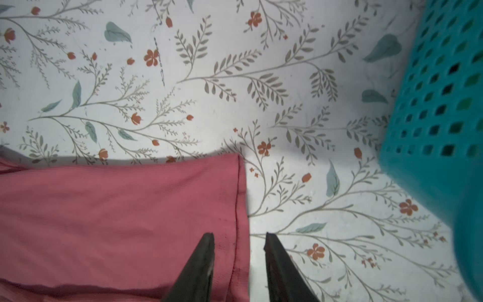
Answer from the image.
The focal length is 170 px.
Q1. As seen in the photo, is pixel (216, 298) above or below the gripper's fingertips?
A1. below

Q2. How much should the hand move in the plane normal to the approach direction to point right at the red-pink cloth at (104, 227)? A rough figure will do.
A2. 6 inches to the left / 3 inches down

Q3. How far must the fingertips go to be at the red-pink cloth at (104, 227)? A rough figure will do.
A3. approx. 7 inches

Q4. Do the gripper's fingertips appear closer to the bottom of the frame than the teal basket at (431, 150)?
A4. yes

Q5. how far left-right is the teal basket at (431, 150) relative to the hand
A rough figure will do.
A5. 4 inches to the right

